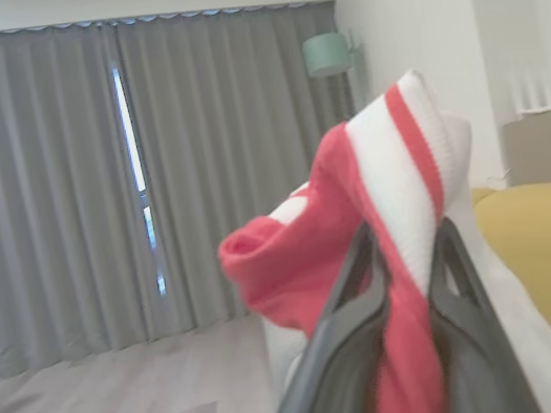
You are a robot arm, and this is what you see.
### Which is closest to the camera between the spot at pixel x=242, y=369 and the spot at pixel x=515, y=5?
spot at pixel x=515, y=5

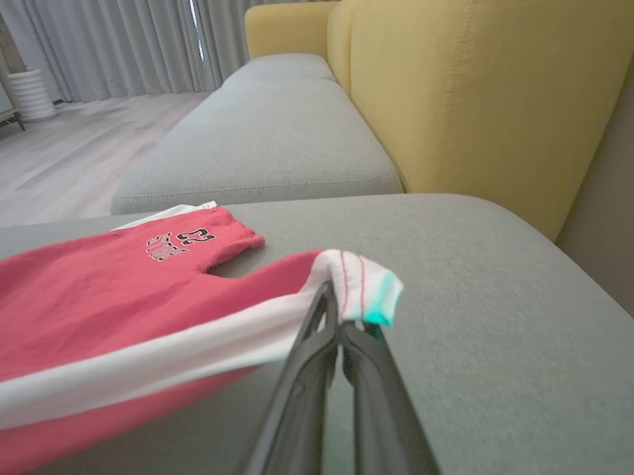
### Which is closest to the camera between the mustard-yellow backrest near x=475, y=98 and the spot at pixel x=195, y=97?
mustard-yellow backrest near x=475, y=98

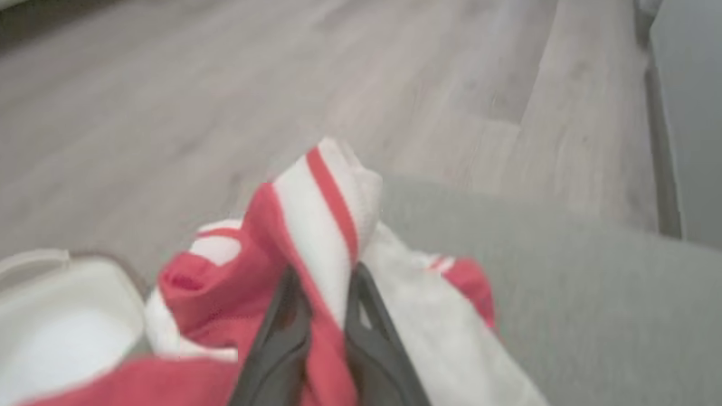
### Which is closest to the camera between the spot at pixel x=610, y=375 and the spot at pixel x=166, y=223?
spot at pixel x=610, y=375

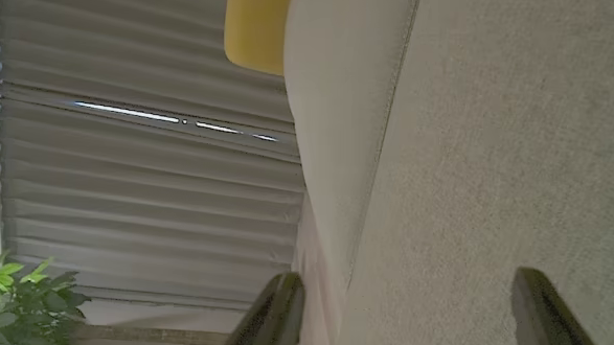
### Which is closest to the camera between the spot at pixel x=258, y=245 and the potted plant near x=17, y=320?
potted plant near x=17, y=320

